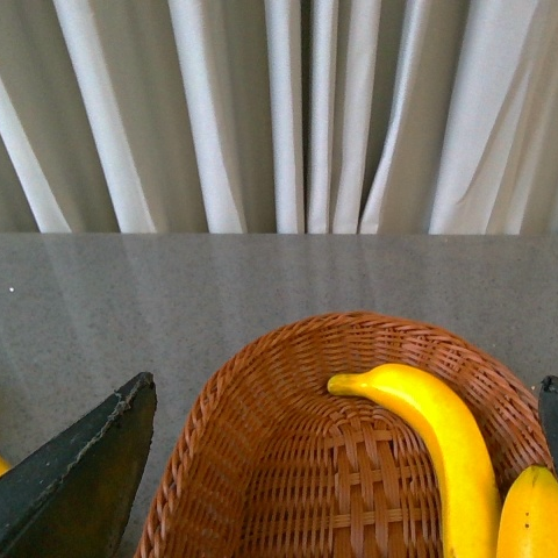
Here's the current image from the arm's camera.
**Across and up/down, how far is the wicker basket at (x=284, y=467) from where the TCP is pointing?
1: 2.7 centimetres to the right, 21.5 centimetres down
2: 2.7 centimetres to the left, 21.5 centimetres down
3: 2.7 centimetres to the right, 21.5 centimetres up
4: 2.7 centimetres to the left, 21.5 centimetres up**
2

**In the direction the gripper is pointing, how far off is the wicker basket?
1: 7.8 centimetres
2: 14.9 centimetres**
2

